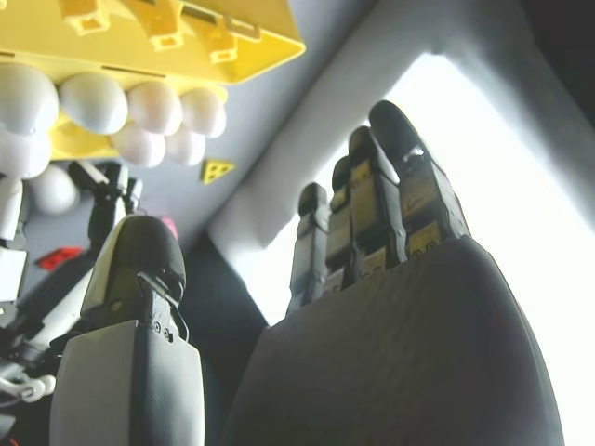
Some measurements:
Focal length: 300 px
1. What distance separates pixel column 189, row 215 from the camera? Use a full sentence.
The camera sees pixel column 189, row 215 at a depth of 503 mm.
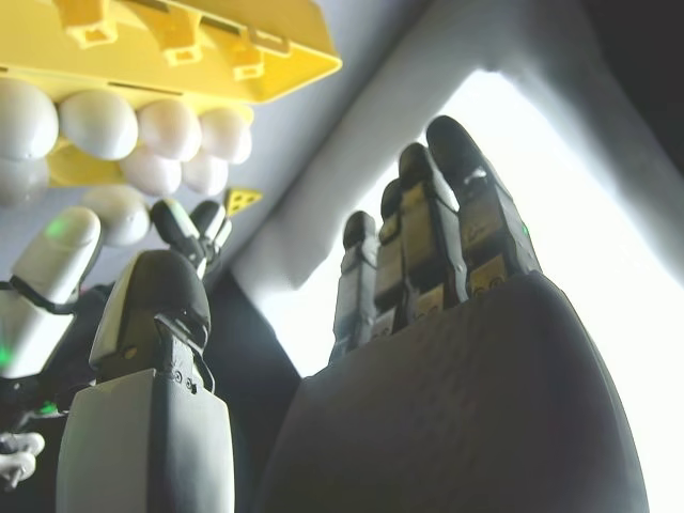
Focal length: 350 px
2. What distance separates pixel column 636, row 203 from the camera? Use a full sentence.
The camera sees pixel column 636, row 203 at a depth of 275 mm.
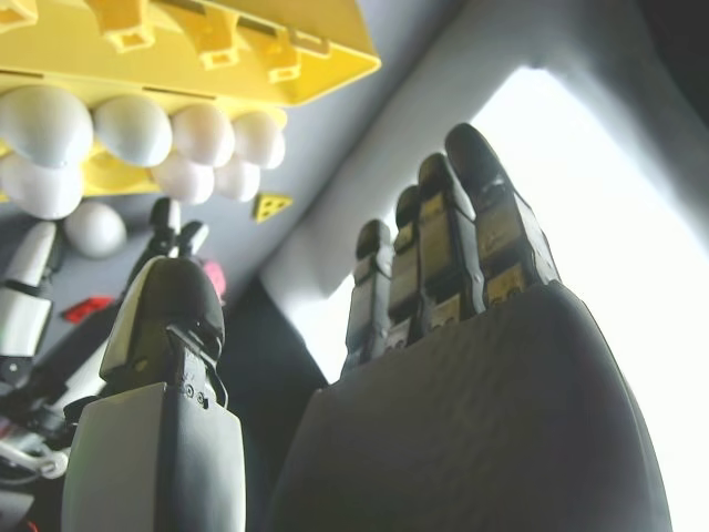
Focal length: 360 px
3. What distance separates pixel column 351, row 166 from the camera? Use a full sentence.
The camera sees pixel column 351, row 166 at a depth of 431 mm.
